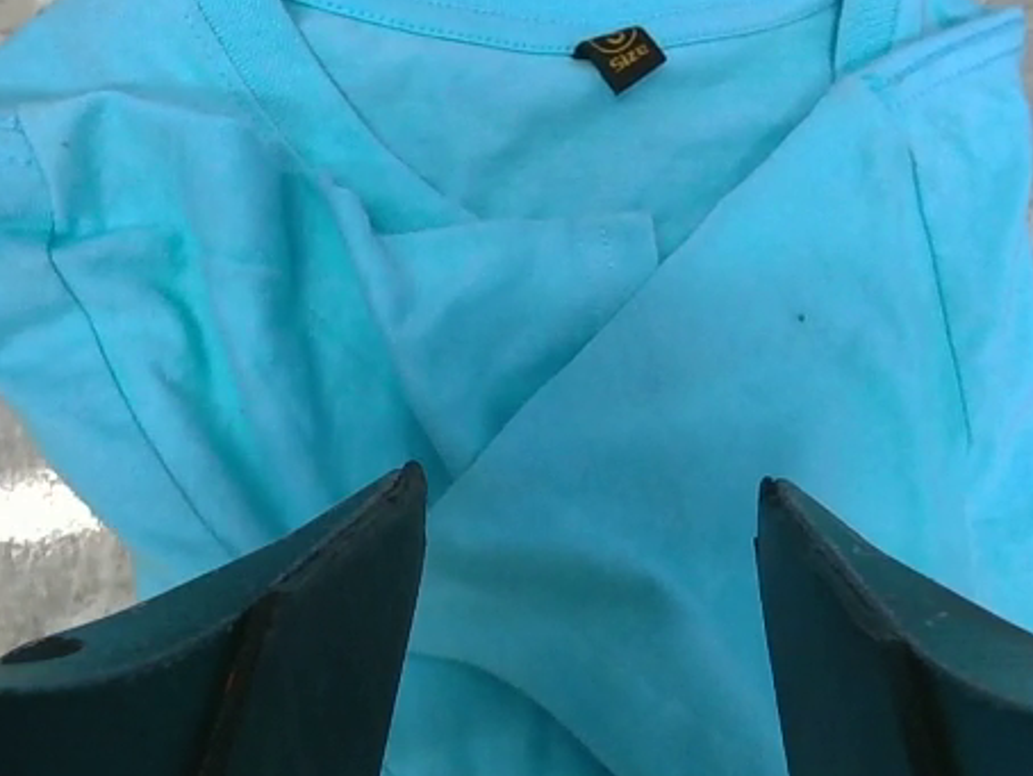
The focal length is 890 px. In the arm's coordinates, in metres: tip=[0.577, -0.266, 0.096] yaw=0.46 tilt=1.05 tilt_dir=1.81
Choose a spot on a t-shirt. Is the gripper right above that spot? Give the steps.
T-shirt: at (296, 217)
Where the gripper would land: (512, 494)
Error right in the image ≈ -0.049 m
Error up in the image ≈ 0.060 m
Image right, in the arm's axes = (cos(yaw), sin(yaw)) = (cos(0.46), sin(0.46)) = (0.896, 0.444)
Image up, in the arm's axes = (-sin(yaw), cos(yaw)) = (-0.444, 0.896)
Move = error right × image right + error up × image up = -0.049 × (0.896, 0.444) + 0.060 × (-0.444, 0.896) = (-0.071, 0.032) m
Target = tip + move = (0.577, -0.266) + (-0.071, 0.032) = (0.506, -0.234) m
Length of the move = √((-0.071)² + 0.032²) = 0.078 m
Lined up (within 0.02 m)? 0.078 ≥ 0.02, so no
